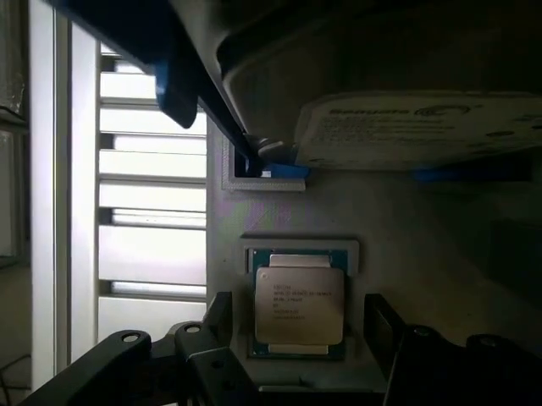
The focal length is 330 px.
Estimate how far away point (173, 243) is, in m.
0.179
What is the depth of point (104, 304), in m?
0.182
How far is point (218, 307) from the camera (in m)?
0.130
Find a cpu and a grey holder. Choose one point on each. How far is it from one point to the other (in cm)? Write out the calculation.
Cpu: at (301, 305), depth ≈ 15.8 cm
Grey holder: at (301, 245), depth ≈ 16.1 cm
Gap across the image ≈ 2.8 cm
Depth gap = 16.1 − 15.8 = 0.3 cm
Straight-line distance = √(gap across the image² + depth gap²) = √(2.8² + 0.3²) = 2.8 cm
